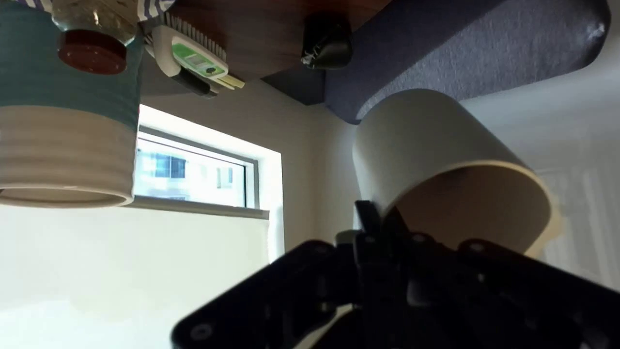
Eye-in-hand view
Prompt: Depth of the point at (380, 142) from the viewer? I need it in centimeters.
Response: 17.2 cm

Prompt: What distance separates the cup @ (422, 136) from the camera? I need it in centimeters.
Response: 15.7 cm

Prompt: Compare the depth of the point at (604, 161) and the point at (257, 255); which is closer to the camera?
Response: The point at (604, 161)

Prompt: Is it the case that the point at (576, 23) is closer to the camera than the point at (446, 221)? Write 1 for yes and 0 for no.
Response: 0

